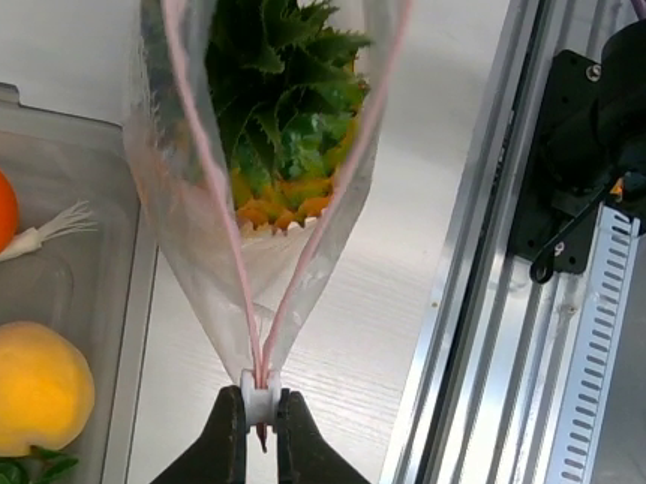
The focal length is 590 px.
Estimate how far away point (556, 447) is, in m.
0.469
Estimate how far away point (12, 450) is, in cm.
34.2
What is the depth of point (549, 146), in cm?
48.9
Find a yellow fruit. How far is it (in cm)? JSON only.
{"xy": [23, 394], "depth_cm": 32.9}
